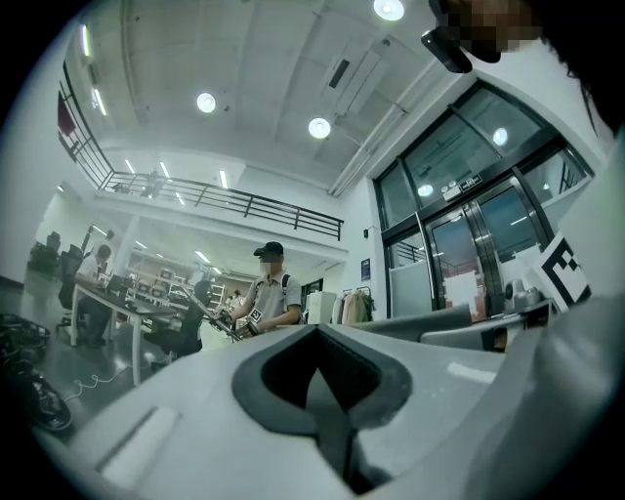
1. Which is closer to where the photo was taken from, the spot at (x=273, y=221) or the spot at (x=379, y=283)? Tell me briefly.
That's the spot at (x=379, y=283).
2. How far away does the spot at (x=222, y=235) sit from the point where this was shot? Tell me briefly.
Somewhere near 2.80 m.
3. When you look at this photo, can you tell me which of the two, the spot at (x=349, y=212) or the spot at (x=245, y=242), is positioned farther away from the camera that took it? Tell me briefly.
Farther: the spot at (x=349, y=212)
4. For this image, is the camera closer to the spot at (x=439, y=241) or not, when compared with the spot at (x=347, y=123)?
yes
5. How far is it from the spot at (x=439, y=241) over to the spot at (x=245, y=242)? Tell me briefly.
Straight line: 3.57 m.
